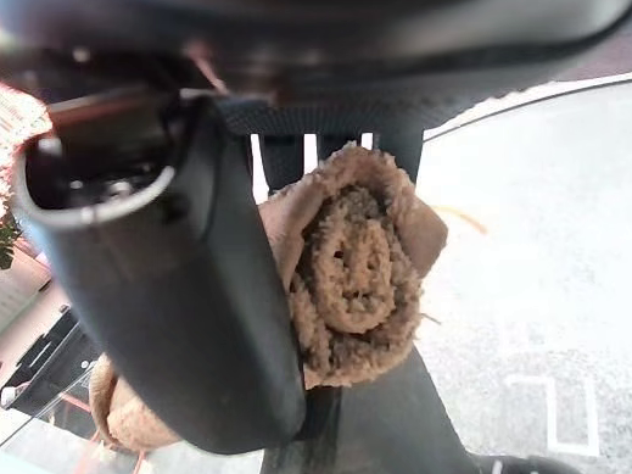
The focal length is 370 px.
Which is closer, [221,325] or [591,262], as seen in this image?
[221,325]

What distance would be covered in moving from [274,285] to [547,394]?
0.398 feet

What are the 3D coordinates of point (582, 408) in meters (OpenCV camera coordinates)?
(0.092, 0.060, 0.131)

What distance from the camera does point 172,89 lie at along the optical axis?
5.7 cm

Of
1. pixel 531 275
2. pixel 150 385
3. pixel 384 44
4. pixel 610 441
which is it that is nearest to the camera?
pixel 384 44

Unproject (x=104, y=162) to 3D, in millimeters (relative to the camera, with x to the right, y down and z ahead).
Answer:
(-34, -12, 57)

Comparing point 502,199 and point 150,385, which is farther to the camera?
point 502,199

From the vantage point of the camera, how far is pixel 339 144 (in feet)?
0.292

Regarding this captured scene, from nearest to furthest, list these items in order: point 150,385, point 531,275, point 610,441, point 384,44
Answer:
point 384,44
point 150,385
point 610,441
point 531,275

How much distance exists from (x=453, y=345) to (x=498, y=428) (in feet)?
0.121

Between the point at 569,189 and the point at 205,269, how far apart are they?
0.197 metres

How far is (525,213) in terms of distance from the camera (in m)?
0.194

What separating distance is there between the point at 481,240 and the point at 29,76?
0.197 m

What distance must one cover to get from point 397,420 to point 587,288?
0.095 m

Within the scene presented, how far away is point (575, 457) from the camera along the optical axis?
12.4 centimetres

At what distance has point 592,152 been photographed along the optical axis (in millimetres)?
198

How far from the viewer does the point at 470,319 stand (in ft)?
0.566

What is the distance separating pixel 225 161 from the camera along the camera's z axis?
0.209 feet

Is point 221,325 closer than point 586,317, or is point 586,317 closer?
point 221,325

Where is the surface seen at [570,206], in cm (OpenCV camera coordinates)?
(12.3, -1.5, 18.3)

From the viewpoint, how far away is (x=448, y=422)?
14.8 cm

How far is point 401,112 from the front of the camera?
6.8 centimetres

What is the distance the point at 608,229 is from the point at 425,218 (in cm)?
13.1
